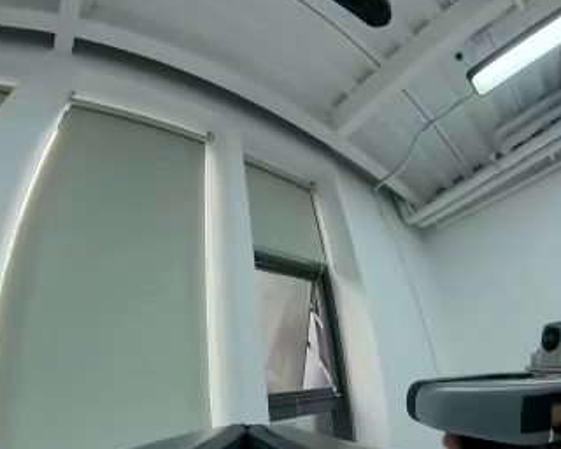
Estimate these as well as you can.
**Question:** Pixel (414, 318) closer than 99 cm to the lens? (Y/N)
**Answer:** N.

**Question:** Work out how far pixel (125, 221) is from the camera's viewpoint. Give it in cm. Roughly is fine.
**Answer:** About 94 cm.

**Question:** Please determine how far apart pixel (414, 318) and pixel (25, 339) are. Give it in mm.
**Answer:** About 2093 mm.

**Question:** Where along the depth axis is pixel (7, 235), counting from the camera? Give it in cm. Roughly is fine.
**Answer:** About 59 cm.

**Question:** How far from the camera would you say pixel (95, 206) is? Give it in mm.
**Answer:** About 899 mm.

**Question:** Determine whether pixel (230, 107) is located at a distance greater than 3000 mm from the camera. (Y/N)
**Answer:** N.

